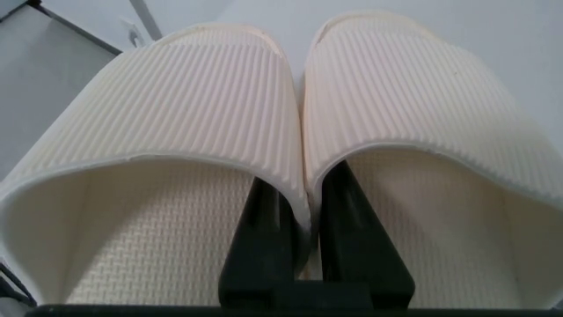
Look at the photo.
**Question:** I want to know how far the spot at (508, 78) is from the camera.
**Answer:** 267 mm

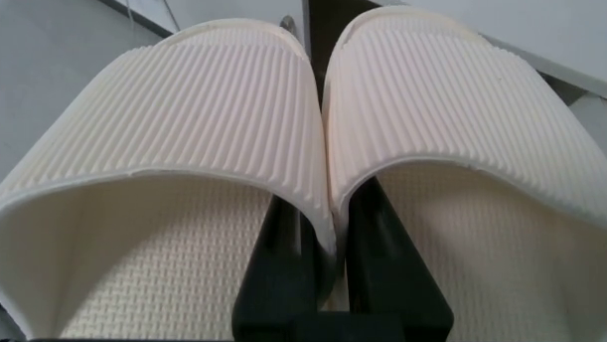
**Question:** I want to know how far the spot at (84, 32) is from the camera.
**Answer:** 1564 mm

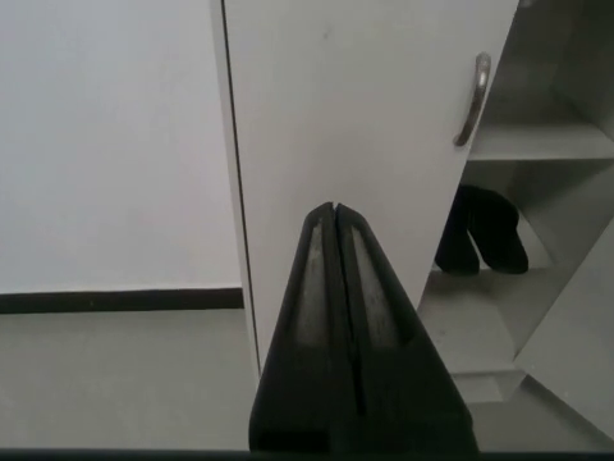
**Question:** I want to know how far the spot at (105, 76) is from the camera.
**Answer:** 728 mm

